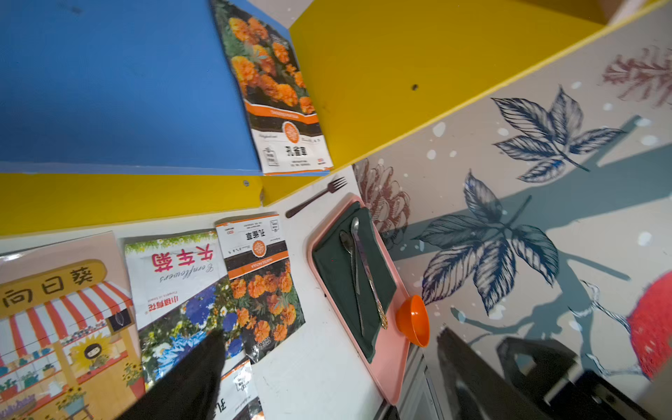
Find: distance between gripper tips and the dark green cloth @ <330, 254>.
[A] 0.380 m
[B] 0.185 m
[A]
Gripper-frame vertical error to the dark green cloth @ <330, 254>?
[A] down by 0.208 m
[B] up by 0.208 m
[A]
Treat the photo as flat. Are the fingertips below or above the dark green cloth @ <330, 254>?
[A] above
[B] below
[B]
